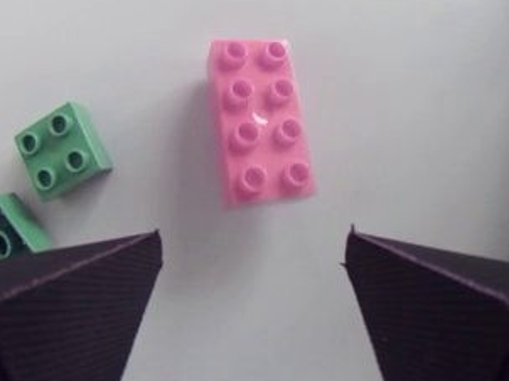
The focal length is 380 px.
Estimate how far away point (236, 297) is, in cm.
16.4
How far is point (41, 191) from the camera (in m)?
0.139
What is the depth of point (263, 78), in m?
0.148
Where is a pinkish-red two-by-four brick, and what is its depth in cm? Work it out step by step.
Location: (260, 120)
Opposite edges: (247, 40), (270, 201)
Span in pixels = √((270 − 247)² + (201 − 40)²) = 163 px
Actual span ≈ 6.3 cm
Depth = focal length × actual span / span in pixels = 380 × 6.3 / 163 = 14.7 cm
